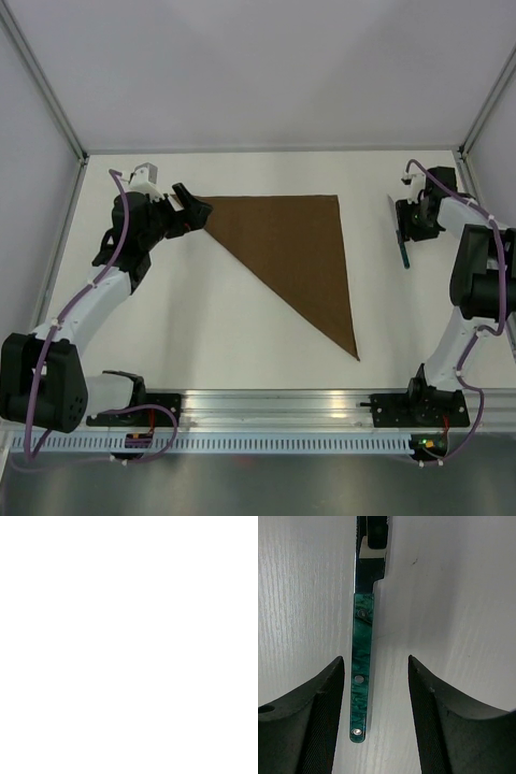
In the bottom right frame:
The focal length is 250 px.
Determine the left-right offset of the knife at (361, 662) from the fingertips.
Answer: left 9 millimetres
